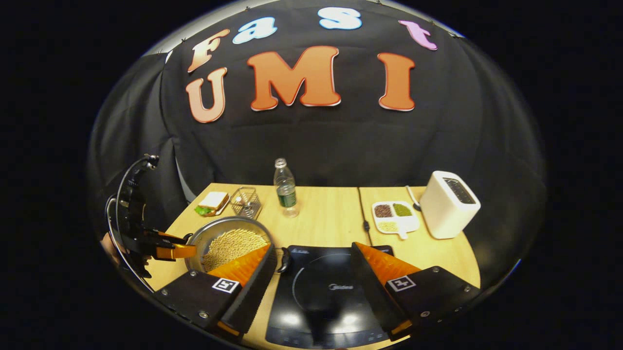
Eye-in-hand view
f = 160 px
Find the depth of the surface at <314, 155>. Report lengths in m. 0.72 m
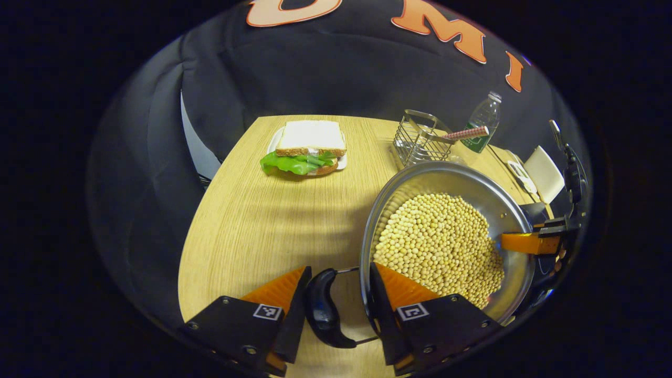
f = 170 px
Find the depth of the surface at <317, 91>. Report lengths in m. 0.39 m
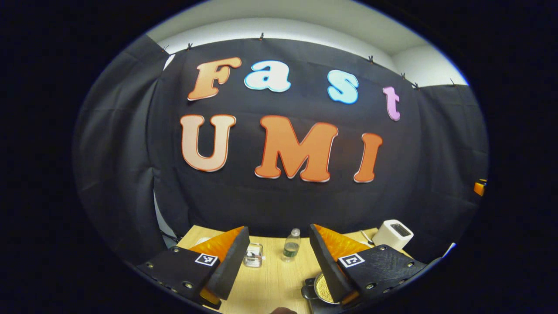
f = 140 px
Find the depth of the surface at <234, 69>. Report lengths in m. 0.49 m
